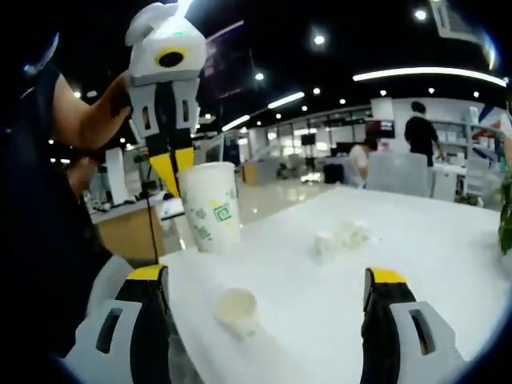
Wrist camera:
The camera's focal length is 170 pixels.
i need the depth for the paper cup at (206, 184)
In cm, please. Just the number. 15.0
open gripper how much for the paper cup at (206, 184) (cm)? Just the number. 5.5
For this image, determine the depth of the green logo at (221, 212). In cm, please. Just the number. 15.6
